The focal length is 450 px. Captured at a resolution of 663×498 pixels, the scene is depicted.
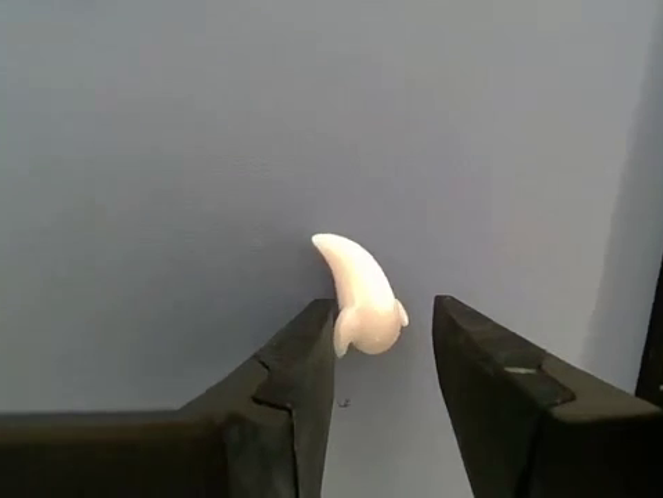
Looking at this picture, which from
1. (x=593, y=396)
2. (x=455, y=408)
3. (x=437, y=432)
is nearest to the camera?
(x=593, y=396)

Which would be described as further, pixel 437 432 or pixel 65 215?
pixel 437 432

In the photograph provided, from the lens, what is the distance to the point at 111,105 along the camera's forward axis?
9.5 centimetres

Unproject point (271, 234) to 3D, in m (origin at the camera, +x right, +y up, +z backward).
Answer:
(-0.014, 0.004, -0.108)

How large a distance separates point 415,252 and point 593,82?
81 millimetres

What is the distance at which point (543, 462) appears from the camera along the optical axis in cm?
6.0

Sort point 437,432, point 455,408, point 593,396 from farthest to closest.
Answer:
point 437,432, point 455,408, point 593,396

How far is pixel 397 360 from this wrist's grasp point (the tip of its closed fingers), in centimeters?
1.7

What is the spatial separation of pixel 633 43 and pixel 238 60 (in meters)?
0.127

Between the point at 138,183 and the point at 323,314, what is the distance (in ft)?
0.162

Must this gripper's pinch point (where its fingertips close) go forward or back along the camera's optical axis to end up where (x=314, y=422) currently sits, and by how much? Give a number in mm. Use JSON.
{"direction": "back", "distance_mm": 31}

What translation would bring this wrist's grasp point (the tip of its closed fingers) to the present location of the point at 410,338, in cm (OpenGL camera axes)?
(1.0, -0.6, -1.3)

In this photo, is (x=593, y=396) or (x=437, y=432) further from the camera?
(x=437, y=432)

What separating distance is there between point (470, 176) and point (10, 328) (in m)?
0.116

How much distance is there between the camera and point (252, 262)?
10.7cm

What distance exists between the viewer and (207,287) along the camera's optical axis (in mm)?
104

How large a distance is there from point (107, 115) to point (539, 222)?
118 millimetres

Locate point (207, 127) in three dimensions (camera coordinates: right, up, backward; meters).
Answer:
(-0.028, 0.027, -0.102)

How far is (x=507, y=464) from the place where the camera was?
2.74 inches

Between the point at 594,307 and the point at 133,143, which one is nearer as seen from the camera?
the point at 133,143

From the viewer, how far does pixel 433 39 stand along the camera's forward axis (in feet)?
0.389

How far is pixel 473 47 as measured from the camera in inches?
4.83

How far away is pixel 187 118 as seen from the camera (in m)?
0.100

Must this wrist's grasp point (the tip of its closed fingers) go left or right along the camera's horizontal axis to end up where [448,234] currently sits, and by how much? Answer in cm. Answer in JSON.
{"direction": "right", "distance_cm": 2.0}

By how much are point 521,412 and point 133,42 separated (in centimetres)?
10.3

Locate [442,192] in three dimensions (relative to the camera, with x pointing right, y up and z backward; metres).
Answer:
(0.030, 0.015, -0.122)

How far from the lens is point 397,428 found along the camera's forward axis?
12.2cm
